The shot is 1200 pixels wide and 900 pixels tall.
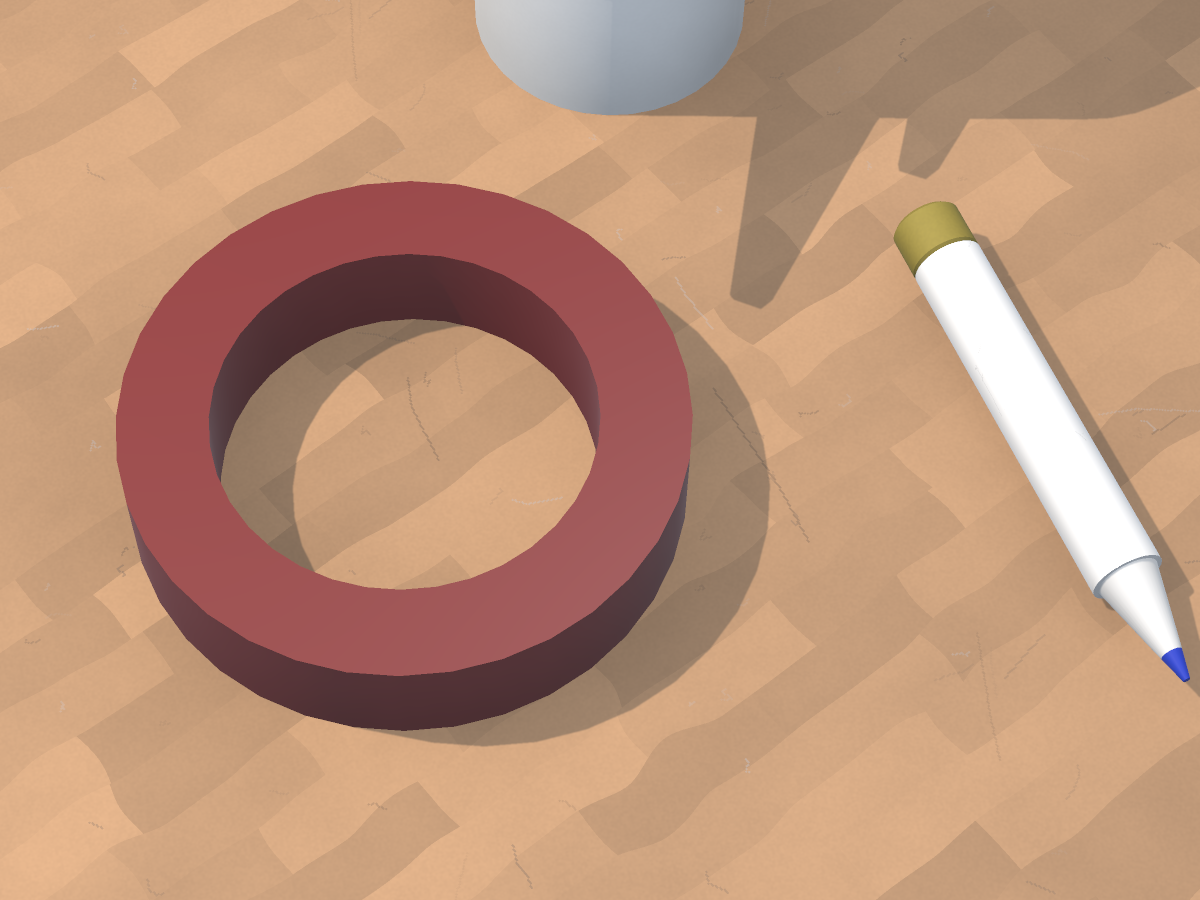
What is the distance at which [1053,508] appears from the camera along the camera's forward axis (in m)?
0.567

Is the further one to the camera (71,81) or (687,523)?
(71,81)

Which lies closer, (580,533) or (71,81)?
(580,533)

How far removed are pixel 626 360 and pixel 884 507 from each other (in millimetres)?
61

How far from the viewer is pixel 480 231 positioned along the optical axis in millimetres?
580

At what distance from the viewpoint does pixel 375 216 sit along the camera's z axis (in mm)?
581

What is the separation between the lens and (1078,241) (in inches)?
24.03

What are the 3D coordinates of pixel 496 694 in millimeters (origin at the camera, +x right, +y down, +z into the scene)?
(-20, 46, 544)

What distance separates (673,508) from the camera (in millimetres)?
548

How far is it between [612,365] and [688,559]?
0.042m

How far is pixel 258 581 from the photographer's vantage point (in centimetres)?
53.9

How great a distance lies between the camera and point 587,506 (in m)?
0.548

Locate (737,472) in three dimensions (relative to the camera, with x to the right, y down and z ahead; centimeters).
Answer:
(2.8, 0.5, 58.0)

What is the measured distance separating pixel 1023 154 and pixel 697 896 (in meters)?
0.186

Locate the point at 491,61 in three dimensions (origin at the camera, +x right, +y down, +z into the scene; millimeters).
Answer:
(-24, -86, 632)

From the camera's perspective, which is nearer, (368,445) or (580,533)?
(580,533)

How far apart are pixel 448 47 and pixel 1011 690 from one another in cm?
19.3

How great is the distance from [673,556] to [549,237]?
0.069 metres

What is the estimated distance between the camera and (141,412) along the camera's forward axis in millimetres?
557

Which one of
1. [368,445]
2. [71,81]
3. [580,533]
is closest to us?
[580,533]

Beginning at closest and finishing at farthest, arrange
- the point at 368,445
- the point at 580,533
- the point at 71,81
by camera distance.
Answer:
the point at 580,533
the point at 368,445
the point at 71,81

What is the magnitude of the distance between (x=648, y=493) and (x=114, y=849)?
0.396 ft

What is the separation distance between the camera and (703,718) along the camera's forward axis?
55.3 centimetres
